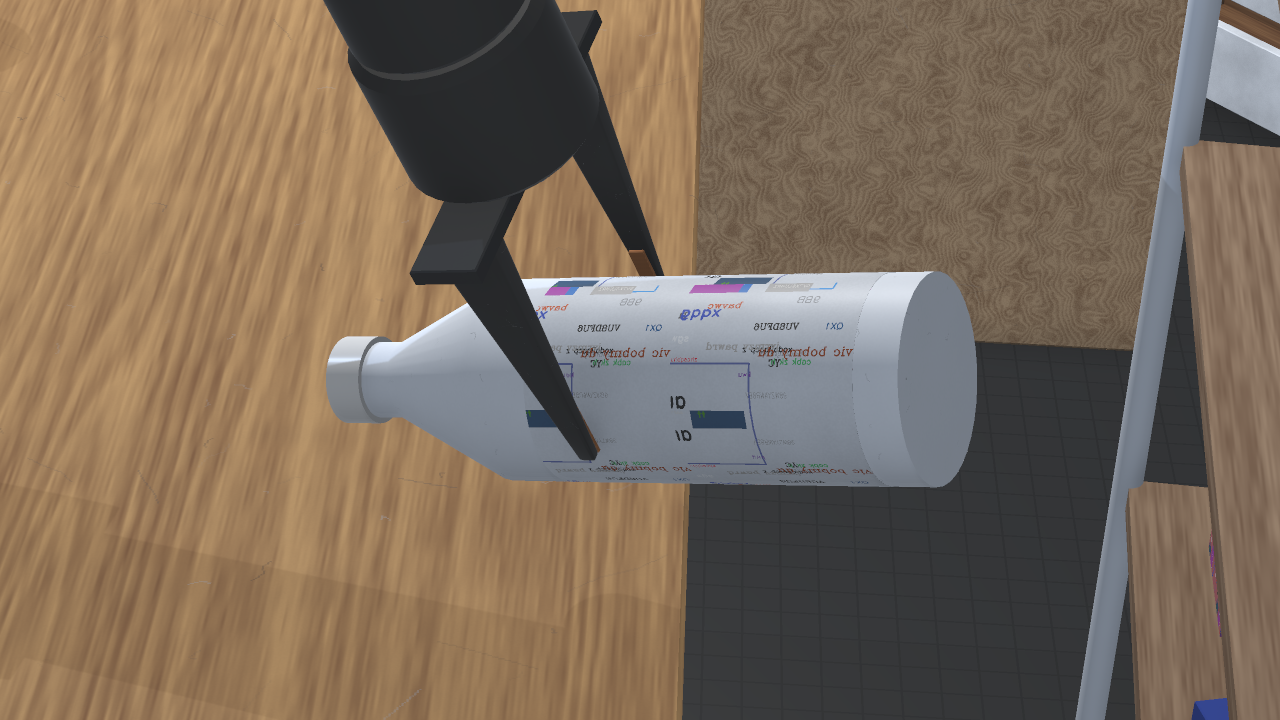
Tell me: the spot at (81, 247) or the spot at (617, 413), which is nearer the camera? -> the spot at (617, 413)
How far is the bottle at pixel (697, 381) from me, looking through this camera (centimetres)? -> 97 centimetres
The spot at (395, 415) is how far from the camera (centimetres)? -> 106 centimetres
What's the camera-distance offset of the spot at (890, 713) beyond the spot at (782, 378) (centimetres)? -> 130 centimetres
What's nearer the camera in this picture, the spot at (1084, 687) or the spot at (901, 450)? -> the spot at (901, 450)
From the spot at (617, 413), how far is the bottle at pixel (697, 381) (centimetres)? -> 3 centimetres
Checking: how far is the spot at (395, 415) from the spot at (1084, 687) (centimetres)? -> 116 centimetres
